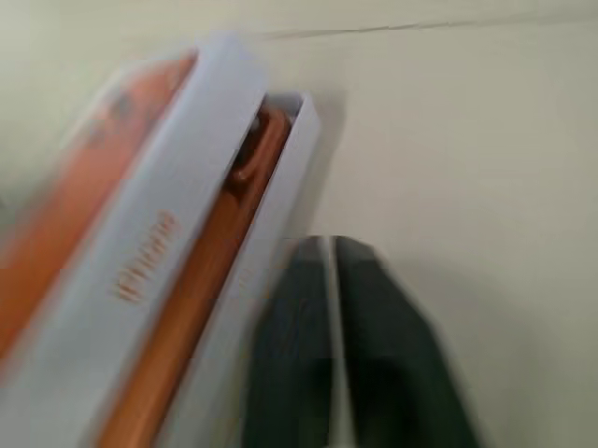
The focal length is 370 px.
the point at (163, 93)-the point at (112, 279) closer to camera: point at (112, 279)
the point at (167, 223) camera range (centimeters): 11
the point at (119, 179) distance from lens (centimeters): 10
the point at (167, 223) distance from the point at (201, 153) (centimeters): 3
